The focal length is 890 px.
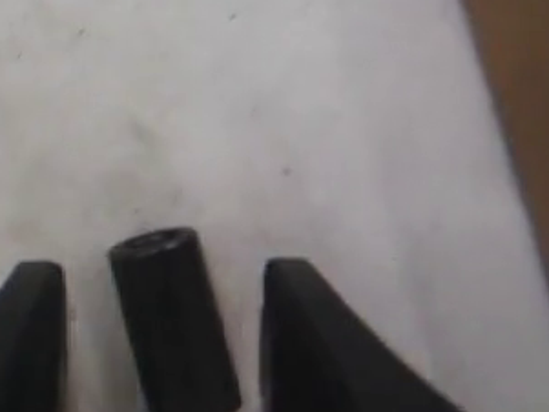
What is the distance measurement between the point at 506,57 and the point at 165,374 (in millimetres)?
87

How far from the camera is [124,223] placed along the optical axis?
0.17m

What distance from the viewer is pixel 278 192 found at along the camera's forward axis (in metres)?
0.18

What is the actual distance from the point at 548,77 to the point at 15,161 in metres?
0.10

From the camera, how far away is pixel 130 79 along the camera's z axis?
0.17m

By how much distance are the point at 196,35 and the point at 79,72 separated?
0.079 ft

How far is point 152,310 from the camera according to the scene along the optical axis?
159 millimetres

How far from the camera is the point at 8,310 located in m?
0.10

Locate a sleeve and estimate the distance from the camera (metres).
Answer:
(174, 330), 0.159 metres

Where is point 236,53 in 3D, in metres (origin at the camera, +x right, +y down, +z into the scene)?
(-0.007, -0.030, 0.174)

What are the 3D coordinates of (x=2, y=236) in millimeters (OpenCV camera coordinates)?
(-51, 6, 165)

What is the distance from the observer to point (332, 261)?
0.18 metres

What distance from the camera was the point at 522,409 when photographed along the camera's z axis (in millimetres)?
193

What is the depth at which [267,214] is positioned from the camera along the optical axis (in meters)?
0.18

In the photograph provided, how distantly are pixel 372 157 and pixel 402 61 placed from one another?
0.02 m

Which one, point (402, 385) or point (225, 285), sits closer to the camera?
point (402, 385)

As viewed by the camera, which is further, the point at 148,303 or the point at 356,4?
the point at 356,4
